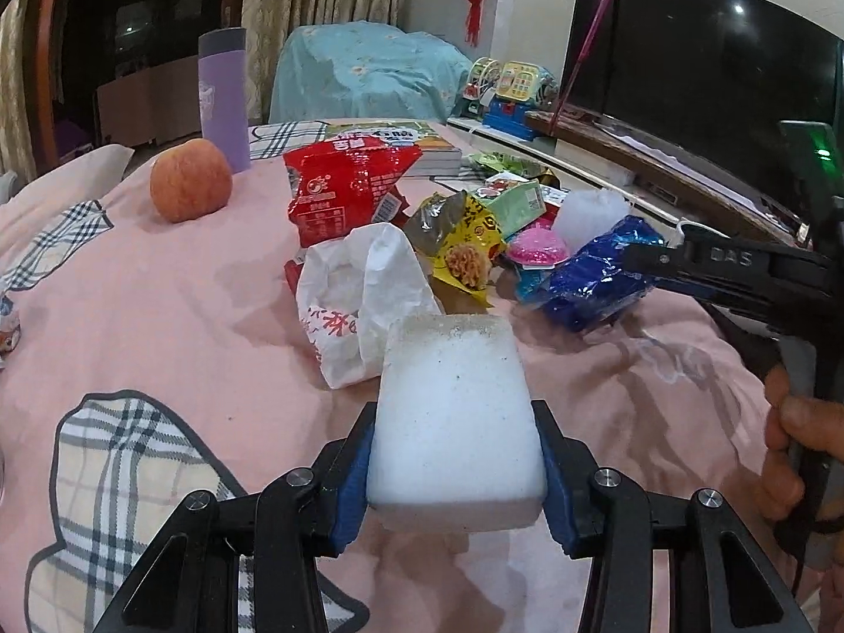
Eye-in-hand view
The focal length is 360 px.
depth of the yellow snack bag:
0.22 m
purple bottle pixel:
(x=222, y=96)
